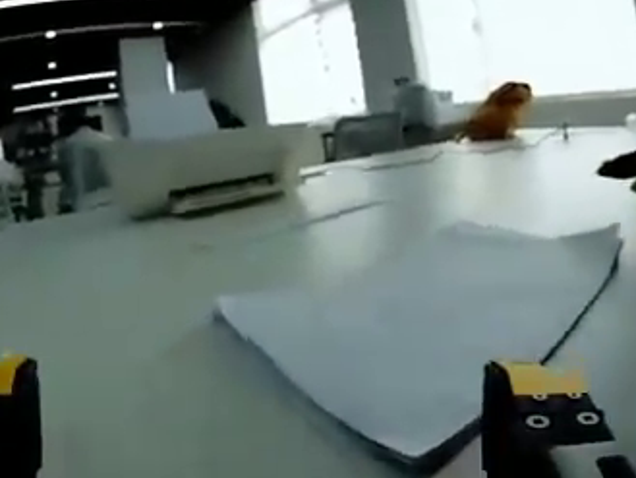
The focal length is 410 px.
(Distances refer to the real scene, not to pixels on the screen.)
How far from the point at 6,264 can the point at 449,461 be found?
604 mm

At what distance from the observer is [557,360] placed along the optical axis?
18.9 cm

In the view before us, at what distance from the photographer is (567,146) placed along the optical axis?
1.063 m

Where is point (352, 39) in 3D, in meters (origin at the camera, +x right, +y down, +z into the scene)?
(0.352, -1.724, 3.278)

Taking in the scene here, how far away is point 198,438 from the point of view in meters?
0.170

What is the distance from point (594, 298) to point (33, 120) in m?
6.139

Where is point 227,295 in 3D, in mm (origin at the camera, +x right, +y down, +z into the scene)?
(-78, 50, 348)

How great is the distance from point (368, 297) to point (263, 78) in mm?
4700

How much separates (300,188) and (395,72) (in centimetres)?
250.3

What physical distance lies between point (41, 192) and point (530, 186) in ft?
12.659

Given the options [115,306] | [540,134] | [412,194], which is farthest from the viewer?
[540,134]

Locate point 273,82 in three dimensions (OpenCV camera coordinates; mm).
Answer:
(-486, -1796, 4432)

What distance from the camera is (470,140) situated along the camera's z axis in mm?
1595

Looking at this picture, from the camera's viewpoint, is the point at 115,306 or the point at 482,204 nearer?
the point at 115,306

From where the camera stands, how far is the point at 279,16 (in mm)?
4039

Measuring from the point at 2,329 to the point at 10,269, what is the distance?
0.230 m

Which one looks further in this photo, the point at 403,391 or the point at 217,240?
the point at 217,240

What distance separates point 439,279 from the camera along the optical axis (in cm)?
32.6

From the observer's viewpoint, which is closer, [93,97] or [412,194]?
[412,194]

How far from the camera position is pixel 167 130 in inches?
38.21

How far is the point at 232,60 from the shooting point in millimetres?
5014

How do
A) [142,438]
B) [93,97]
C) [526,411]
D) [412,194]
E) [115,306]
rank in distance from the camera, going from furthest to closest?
[93,97]
[412,194]
[115,306]
[142,438]
[526,411]

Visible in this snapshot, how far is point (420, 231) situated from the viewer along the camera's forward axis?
0.470m
